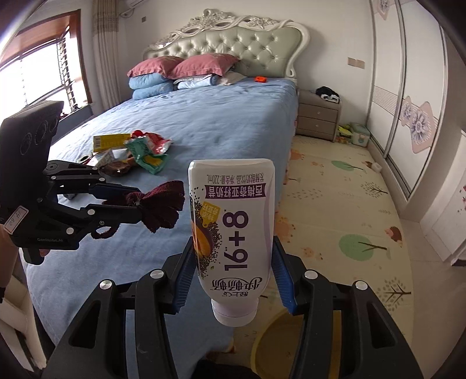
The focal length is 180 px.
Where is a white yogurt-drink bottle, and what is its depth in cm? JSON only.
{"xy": [233, 204], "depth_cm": 9.3}
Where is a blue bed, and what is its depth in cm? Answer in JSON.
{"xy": [218, 122], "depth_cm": 54.6}
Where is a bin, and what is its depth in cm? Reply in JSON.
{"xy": [273, 329], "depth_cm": 47.9}
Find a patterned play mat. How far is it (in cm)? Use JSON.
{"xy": [334, 204], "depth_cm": 92.6}
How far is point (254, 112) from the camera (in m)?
0.615
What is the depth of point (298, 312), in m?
0.059
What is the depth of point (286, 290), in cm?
7.4
